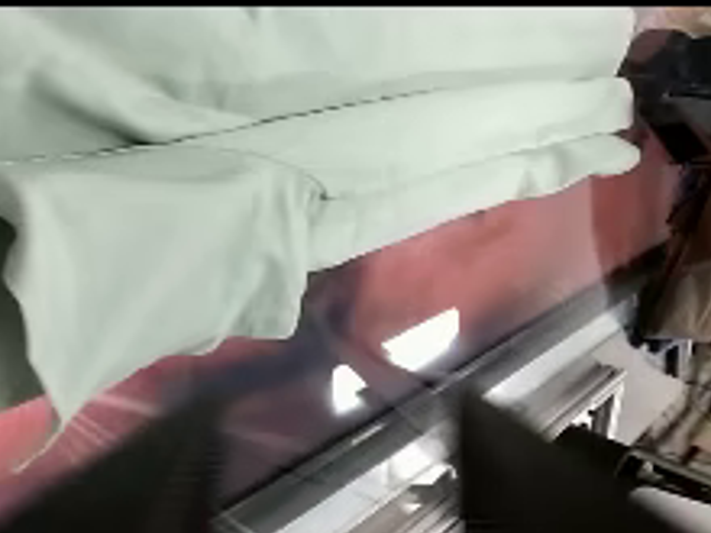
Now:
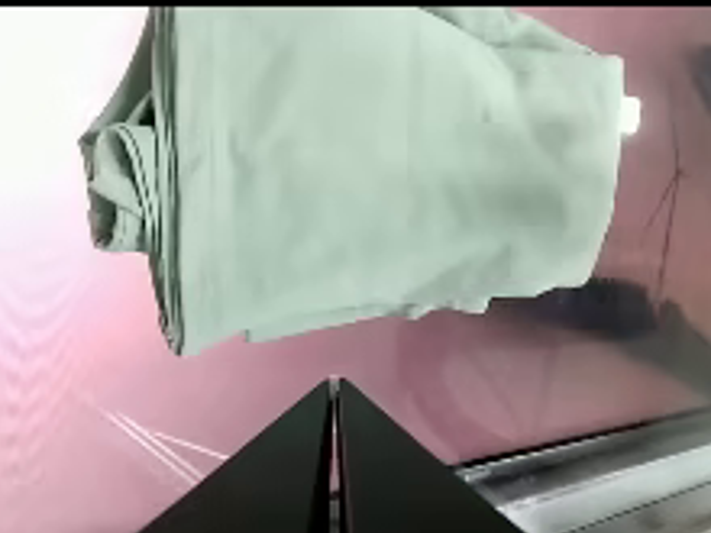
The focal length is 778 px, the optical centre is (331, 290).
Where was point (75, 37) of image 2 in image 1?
out of view
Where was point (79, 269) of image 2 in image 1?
out of view
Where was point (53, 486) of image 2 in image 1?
out of view
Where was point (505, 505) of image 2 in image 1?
[391, 452]
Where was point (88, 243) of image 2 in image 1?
out of view
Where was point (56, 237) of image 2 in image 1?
out of view
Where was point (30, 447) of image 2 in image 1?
out of view
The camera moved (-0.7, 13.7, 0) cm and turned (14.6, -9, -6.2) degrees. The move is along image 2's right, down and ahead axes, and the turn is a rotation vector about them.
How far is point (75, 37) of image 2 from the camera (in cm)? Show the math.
In image 1: out of view, so can't triangulate
Depth ≈ 31.8 cm
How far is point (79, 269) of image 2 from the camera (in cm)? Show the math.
In image 1: out of view, so can't triangulate
Depth ≈ 33.8 cm
